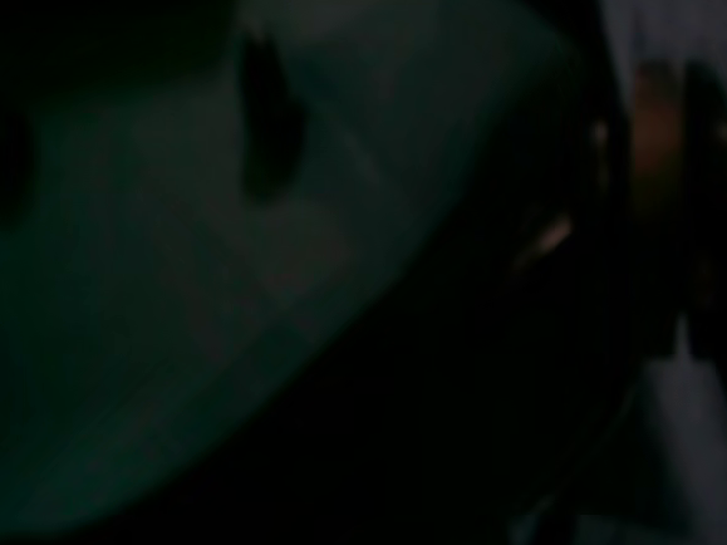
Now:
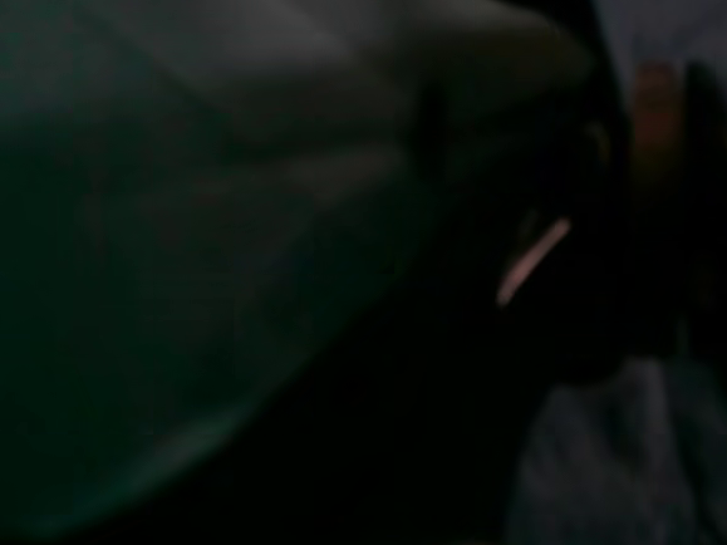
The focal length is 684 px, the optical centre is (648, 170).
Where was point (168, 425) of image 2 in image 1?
out of view
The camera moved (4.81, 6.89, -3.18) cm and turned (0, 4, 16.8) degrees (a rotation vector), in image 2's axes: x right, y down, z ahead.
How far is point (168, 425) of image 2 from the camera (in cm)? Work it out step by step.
Match in image 1: out of view, so can't triangulate
Depth ~ 14.9 cm
